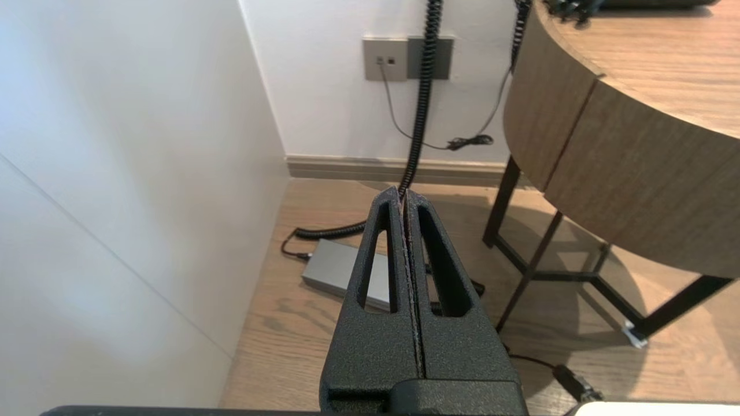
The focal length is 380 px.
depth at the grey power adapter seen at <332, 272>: 801 millimetres
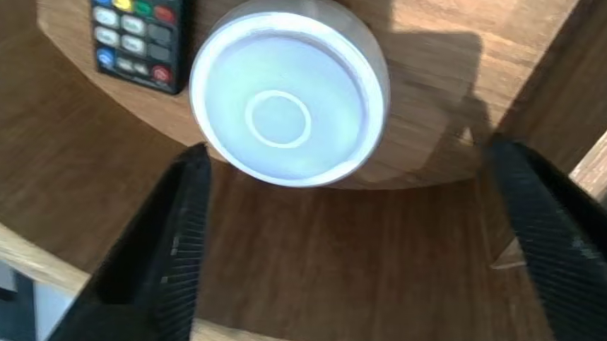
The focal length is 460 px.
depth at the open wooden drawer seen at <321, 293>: 217 millimetres
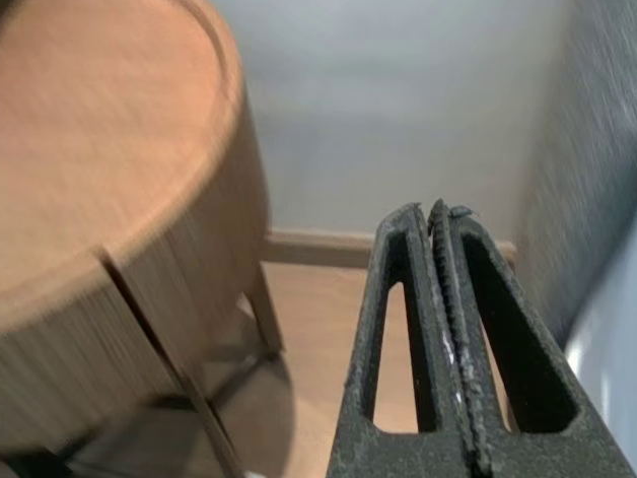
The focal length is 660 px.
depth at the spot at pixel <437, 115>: 718 millimetres
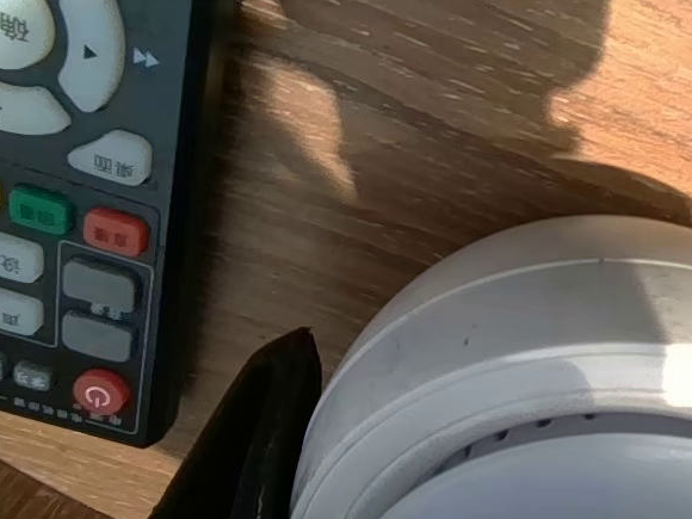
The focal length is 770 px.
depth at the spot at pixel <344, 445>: 73 millimetres
